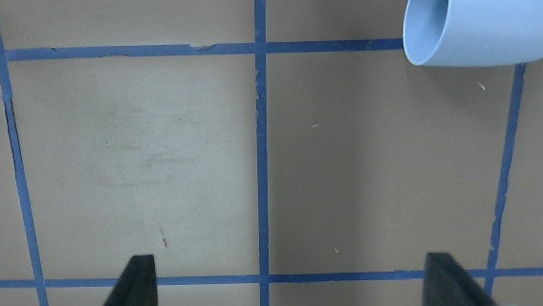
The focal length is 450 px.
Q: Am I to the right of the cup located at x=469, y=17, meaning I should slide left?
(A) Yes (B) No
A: B
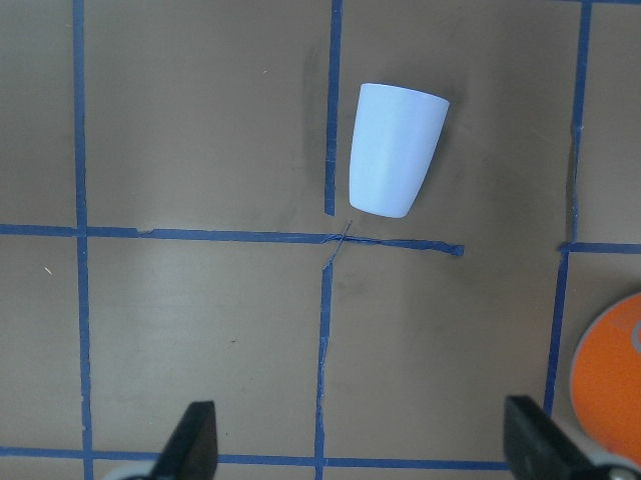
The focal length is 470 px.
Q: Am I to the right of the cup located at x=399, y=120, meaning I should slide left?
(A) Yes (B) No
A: B
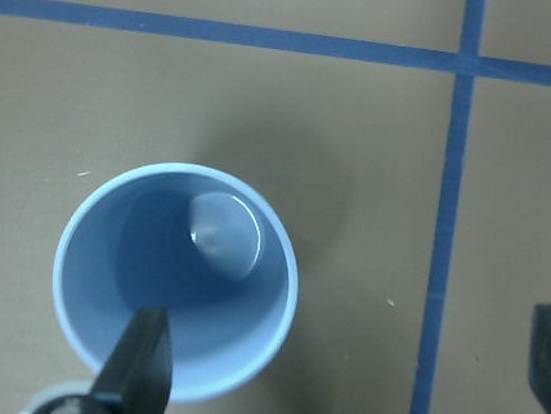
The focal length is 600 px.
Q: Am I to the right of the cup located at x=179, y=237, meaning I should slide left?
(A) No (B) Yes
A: B
